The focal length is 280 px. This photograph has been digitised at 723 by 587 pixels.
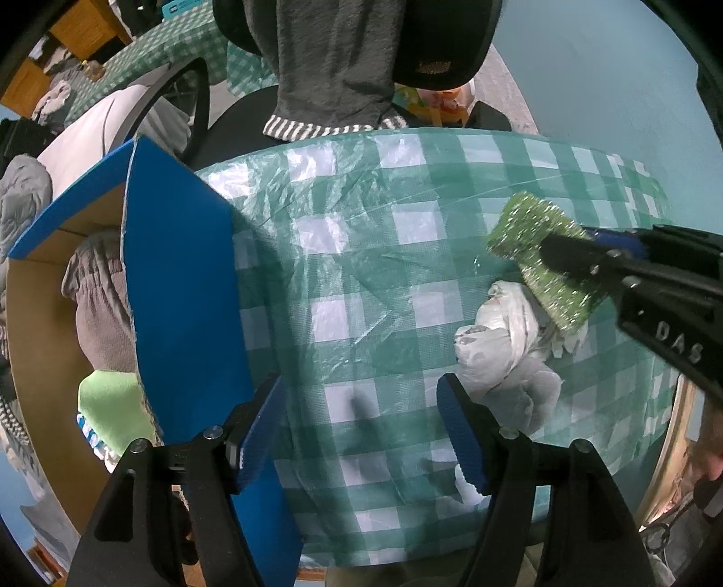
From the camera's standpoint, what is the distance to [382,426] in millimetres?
188

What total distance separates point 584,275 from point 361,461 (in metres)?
0.192

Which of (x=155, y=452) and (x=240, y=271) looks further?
(x=240, y=271)

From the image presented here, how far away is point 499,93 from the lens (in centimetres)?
56.9

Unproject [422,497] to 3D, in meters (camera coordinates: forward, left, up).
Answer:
(0.186, -0.052, -0.161)

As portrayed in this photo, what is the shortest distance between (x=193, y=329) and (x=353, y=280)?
10.9 centimetres

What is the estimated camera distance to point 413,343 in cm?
18.9

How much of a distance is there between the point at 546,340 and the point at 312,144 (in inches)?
8.91

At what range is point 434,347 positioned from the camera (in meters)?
0.189

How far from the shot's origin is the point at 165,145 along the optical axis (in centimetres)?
72.1

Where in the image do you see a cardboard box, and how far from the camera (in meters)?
[181, 289], 0.115 meters

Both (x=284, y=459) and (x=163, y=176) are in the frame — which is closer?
(x=163, y=176)

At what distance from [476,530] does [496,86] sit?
1.013m

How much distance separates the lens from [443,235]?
0.624ft

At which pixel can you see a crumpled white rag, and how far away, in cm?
(502,348), 14.3 cm

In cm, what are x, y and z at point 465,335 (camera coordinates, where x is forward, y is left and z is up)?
(14.1, -5.7, -1.7)

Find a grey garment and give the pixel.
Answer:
(97, 307)

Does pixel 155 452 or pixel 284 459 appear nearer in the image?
pixel 155 452

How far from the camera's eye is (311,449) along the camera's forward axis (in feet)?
0.614

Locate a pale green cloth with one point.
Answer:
(109, 411)

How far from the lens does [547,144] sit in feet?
0.627
